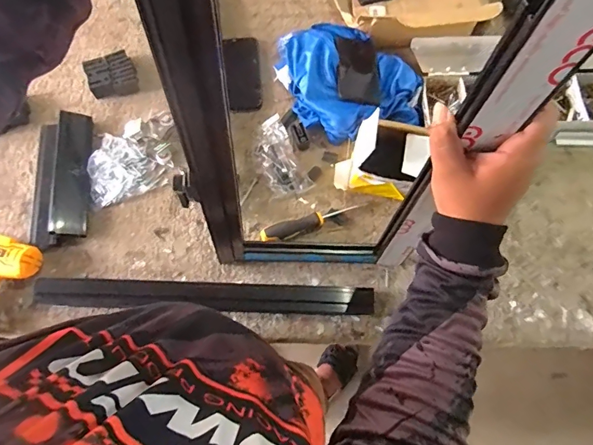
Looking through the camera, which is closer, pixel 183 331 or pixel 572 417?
pixel 183 331

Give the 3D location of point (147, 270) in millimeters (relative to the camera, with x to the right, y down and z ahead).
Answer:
(-253, 81, 680)

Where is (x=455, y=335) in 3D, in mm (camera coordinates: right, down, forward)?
(139, 99, 368)

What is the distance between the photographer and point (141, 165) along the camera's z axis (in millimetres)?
735

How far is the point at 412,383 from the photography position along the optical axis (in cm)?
37.0

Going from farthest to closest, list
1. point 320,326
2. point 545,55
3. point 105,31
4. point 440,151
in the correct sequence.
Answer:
point 105,31
point 320,326
point 440,151
point 545,55

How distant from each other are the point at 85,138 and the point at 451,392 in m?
0.71

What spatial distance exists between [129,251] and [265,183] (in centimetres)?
26.7

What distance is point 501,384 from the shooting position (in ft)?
4.75

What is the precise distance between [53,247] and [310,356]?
95.9 cm

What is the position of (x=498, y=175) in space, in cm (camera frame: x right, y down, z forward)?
(16.3, -3.8, 34.0)

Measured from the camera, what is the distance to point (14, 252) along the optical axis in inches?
24.50

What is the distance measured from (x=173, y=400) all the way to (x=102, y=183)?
0.54 meters

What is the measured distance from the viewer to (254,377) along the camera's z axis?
14.74 inches

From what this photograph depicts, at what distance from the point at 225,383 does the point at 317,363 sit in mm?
1129

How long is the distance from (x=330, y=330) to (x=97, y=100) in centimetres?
62.0

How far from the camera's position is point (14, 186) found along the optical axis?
2.334ft

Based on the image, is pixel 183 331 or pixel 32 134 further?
pixel 32 134

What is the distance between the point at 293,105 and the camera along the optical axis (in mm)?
781

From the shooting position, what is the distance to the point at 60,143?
0.71 m

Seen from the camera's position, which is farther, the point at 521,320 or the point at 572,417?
the point at 572,417

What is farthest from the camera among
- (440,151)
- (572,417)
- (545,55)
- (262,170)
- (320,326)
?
(572,417)

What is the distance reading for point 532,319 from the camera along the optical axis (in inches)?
26.75
